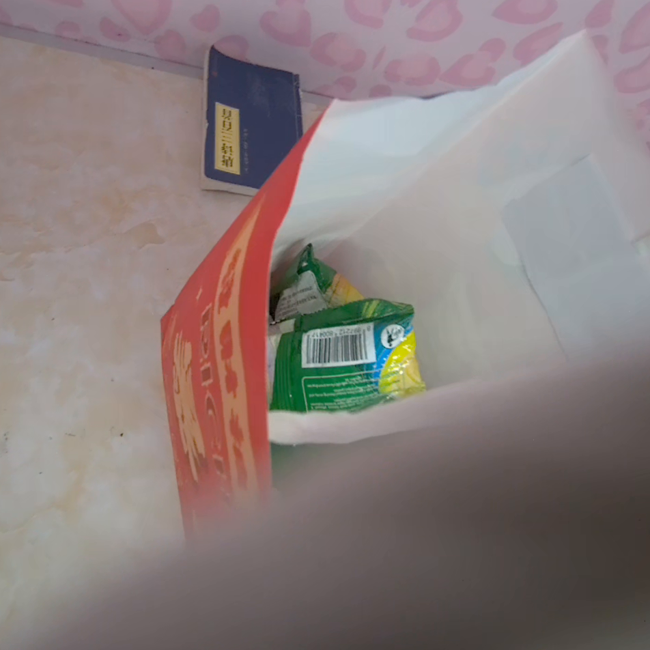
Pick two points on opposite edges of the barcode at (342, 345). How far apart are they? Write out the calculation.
Real size: about 3.4 cm
Edges: (302, 351), (373, 342)
Apparent size = sqrt((373 - 302)^2 + (351 - 342)^2) = 72 px
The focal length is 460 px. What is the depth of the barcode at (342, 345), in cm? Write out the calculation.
Distance = focal length * real size / apparent size = 460 * 3.4 / 72 = 21.7 cm
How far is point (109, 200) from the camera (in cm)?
50.1
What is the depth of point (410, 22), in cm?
56.2
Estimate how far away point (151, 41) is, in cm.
59.1
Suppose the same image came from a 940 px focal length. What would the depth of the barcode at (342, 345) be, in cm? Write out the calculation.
Distance = focal length * real size / apparent size = 940 * 3.4 / 72 = 44.4 cm
